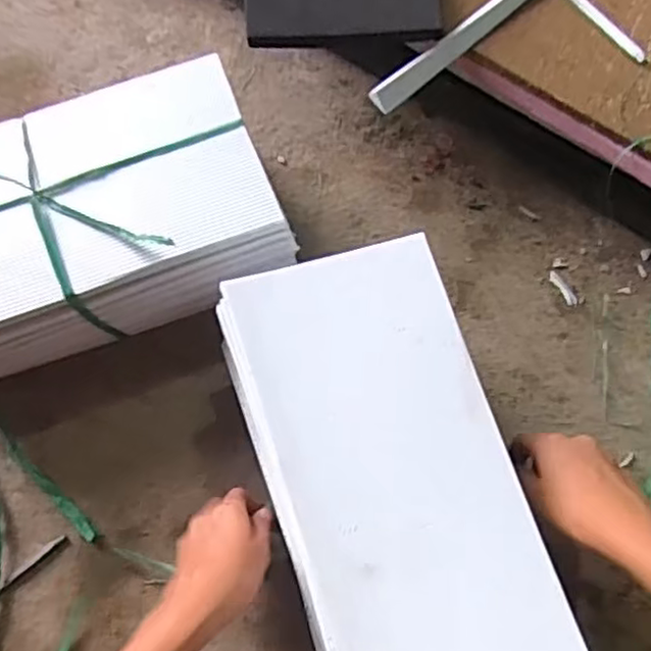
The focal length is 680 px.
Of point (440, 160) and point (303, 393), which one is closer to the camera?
point (303, 393)

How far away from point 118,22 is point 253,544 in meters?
0.533

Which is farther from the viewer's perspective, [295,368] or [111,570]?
[111,570]

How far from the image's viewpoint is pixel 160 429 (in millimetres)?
561

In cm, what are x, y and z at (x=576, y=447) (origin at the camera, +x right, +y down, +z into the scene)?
(16.5, 8.1, 43.8)

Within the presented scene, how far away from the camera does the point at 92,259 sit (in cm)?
47.7

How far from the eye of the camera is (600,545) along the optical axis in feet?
1.246

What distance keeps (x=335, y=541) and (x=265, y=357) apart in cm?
11.8

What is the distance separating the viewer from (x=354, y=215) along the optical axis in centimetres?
62.0

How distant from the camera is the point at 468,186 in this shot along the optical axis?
623mm

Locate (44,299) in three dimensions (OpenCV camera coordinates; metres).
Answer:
(-0.192, -0.016, 0.471)

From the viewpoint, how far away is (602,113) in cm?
53.6

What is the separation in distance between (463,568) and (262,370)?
0.551 feet

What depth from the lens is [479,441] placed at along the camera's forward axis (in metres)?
0.403

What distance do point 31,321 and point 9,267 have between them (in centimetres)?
3.9

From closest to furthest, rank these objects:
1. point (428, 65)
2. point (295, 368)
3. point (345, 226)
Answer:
point (295, 368) → point (428, 65) → point (345, 226)

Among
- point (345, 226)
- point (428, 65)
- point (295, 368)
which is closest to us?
point (295, 368)

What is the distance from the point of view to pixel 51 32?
698mm

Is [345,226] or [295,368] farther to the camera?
[345,226]

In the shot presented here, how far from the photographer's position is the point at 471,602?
0.377 m

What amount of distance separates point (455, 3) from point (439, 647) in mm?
480

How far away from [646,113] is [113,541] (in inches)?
20.70

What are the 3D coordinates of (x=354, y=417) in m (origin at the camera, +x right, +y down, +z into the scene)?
(0.018, 0.056, 0.405)
